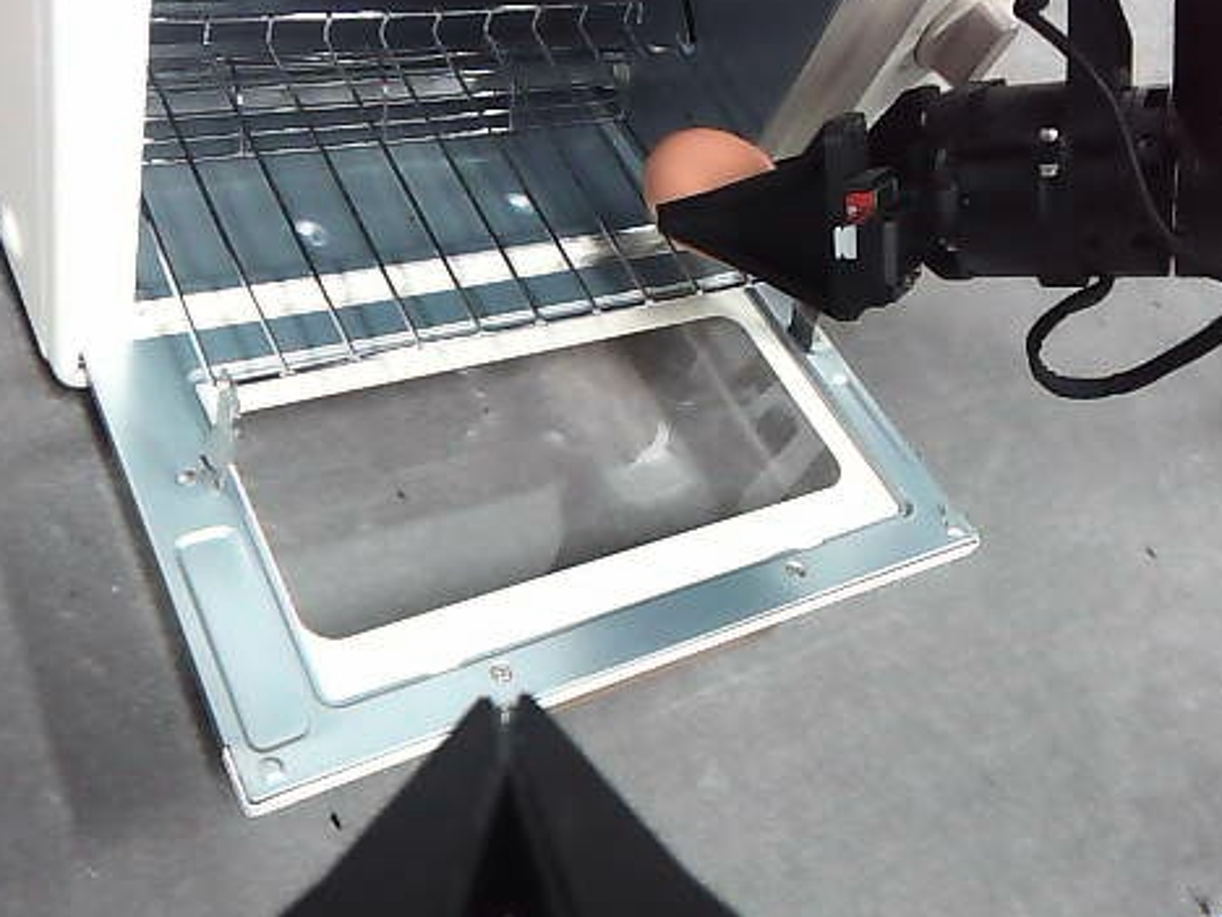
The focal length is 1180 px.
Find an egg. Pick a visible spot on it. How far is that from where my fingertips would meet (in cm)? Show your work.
Where the fingertips would meet: pixel (517, 728), depth ~ 12.3 cm
Egg: pixel (693, 160), depth ~ 43.8 cm
Forward = object depth - fingertip depth = 43.8 - 12.3 = 31.5 cm
Right of the fingertips ~ 6.7 cm
Down from the fingertips ~ -13.4 cm
Total distance = sqrt(forward**2 + right**2 + down**2) = sqrt(31.5**2 + 6.7**2 + (-13.4)**2) = 34.9 cm
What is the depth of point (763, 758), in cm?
41.9
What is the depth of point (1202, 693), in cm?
49.8
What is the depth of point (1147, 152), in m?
0.33
